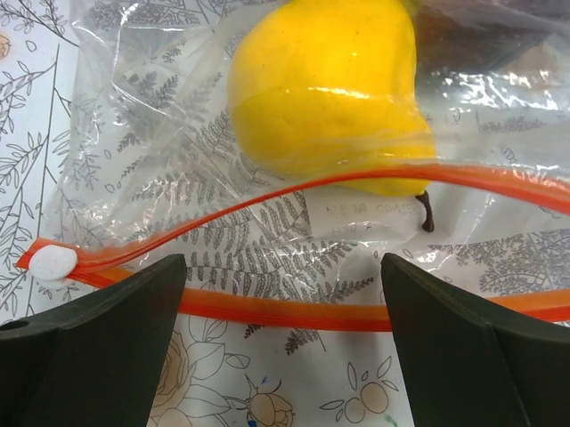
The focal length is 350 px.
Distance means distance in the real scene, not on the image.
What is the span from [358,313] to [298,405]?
4.5cm

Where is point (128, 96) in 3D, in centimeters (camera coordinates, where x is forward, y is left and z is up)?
(16.9, 7.6, 5.9)

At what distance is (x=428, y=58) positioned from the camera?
180mm

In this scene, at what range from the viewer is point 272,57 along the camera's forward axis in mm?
126

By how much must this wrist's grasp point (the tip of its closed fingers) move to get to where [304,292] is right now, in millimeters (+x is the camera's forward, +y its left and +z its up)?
(5, -10, -14)

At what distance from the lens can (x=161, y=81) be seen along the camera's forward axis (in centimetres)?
17.1

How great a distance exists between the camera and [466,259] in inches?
6.28

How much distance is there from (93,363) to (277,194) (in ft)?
0.335

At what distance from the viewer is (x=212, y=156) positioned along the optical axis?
165 millimetres

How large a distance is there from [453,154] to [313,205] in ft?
0.242

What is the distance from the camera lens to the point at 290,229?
0.159 meters

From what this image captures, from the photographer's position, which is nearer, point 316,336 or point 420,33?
point 316,336

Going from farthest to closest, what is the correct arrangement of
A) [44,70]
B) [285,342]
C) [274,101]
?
[44,70] → [285,342] → [274,101]

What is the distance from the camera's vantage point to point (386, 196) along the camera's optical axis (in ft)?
0.536

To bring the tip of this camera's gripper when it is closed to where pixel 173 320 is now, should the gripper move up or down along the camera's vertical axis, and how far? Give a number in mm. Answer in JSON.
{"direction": "down", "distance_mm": 20}

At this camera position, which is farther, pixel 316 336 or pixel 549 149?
pixel 549 149

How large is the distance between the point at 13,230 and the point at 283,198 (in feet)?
0.398

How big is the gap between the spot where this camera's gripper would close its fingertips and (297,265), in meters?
0.010

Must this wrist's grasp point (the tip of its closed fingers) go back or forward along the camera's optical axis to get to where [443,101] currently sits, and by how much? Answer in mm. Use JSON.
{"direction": "forward", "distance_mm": 26}

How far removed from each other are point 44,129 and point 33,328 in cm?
13.0

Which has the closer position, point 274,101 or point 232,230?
point 274,101

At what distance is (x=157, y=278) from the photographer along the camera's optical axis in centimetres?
11.7

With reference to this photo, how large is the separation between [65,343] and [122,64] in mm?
150

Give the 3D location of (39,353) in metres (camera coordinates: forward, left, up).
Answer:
(0.062, 0.044, -0.024)

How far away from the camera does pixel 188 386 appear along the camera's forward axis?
144 mm

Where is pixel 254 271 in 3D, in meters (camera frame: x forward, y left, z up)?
(0.155, 0.014, -0.024)

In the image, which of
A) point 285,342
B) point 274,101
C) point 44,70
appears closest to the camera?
point 274,101
